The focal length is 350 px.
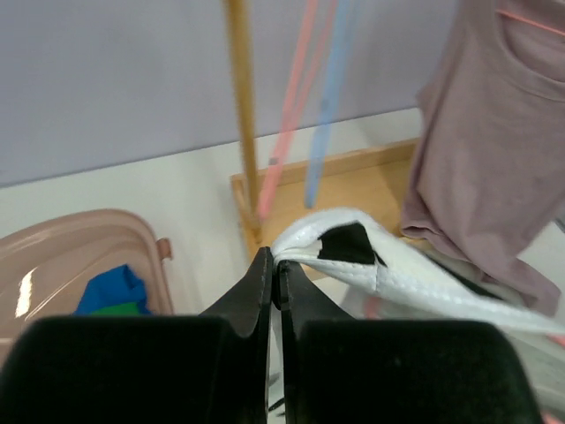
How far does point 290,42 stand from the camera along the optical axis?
0.645 metres

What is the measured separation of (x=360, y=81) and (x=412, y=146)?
0.185m

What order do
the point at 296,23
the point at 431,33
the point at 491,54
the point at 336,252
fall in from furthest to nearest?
the point at 431,33 → the point at 296,23 → the point at 491,54 → the point at 336,252

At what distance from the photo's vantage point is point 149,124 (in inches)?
28.01

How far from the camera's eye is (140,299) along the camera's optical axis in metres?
0.560

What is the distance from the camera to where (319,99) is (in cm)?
77.0

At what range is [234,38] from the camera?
321 millimetres

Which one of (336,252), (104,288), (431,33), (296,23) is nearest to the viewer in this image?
(336,252)

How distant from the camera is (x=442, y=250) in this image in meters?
0.588

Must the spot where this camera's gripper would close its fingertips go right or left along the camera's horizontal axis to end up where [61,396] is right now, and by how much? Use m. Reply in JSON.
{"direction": "left", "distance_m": 0.018}

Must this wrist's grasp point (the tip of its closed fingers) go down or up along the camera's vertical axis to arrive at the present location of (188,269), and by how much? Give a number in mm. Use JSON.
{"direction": "down", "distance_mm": 80}

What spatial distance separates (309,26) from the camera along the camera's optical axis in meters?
0.611

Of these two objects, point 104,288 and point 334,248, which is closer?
point 334,248

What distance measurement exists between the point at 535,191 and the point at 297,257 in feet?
1.701

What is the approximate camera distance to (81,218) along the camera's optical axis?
0.564 meters

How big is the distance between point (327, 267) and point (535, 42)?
18.58 inches

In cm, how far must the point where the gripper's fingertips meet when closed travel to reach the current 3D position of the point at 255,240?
46.8

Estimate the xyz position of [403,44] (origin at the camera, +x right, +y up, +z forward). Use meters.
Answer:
(0.249, 0.356, 0.712)

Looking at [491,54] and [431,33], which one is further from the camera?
[431,33]

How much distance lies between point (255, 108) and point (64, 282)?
49.7cm

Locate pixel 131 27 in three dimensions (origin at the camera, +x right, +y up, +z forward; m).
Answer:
(-0.248, 0.305, 0.553)

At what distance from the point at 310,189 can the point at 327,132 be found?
0.622 feet

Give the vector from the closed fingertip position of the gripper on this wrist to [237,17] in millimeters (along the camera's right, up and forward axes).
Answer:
(-40, 197, 157)

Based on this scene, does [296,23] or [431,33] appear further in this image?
[431,33]

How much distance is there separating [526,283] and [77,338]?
2.259 ft

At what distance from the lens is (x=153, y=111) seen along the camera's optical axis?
0.688 meters

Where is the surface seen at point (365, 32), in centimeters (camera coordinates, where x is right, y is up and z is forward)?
(16.1, 35.7, 66.7)
